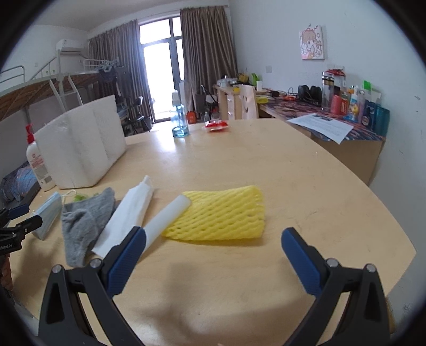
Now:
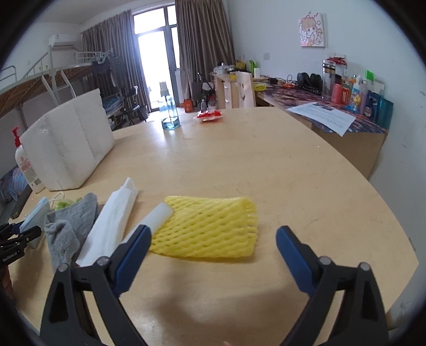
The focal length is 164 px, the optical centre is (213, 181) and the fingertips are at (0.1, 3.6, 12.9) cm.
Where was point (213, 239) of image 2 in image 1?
[228, 221]
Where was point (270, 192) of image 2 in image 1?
[275, 190]
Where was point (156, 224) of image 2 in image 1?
[174, 215]
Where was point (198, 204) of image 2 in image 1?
[214, 194]
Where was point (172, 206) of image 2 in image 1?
[189, 198]
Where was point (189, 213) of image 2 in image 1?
[207, 201]
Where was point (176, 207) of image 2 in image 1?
[192, 200]
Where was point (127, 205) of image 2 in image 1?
[146, 199]
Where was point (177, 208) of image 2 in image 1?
[194, 200]
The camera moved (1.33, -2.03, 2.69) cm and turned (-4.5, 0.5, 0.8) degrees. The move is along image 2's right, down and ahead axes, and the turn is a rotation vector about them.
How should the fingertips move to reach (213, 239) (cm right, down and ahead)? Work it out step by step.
Match in image 1: (228, 221)
Lens distortion: small
With the camera's turn undone = (228, 221) rotated by (4.5, -0.5, -0.8) degrees = (227, 207)
Shift in y = 207 − 239 = -32 px
Pixels from centre = 207 − 181 = 26 px
Depth = (focal length × move down − pixels from centre × move ahead) / shift = (164 × (-2.03) − 26 × 2.69) / (-32) = (-332.92 − 69.94) / (-32) = -402.86 / (-32) = 12.6 cm
Right of the camera ≈ 0.0 cm
Down from the camera ≈ 4.7 cm
From the fingertips = (right, down, depth) − fingertips = (0.0, 4.7, 12.6) − (0.1, 3.6, 12.9) = (-0.1, 1.1, -0.3) cm
Between the fingers? yes
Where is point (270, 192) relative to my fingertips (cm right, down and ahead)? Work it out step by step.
Match in image 1: (275, 190)
Lens distortion: small
With the camera's turn undone = (275, 190) rotated by (4.5, -0.5, -0.8) degrees = (273, 176)
Shift in y = 176 − 192 = -16 px
Pixels from centre = 176 − 181 = -5 px
Depth = (focal length × move down − pixels from centre × move ahead) / shift = (164 × (-2.03) − (-5) × 2.69) / (-16) = (-332.92 − (-13.45)) / (-16) = -319.47 / (-16) = 20.0 cm
Right of the camera ≈ 7.4 cm
Down from the camera ≈ 1.4 cm
From the fingertips = (right, down, depth) − fingertips = (7.4, 1.4, 20.0) − (0.1, 3.6, 12.9) = (7.3, -2.2, 7.1) cm
Between the fingers? no
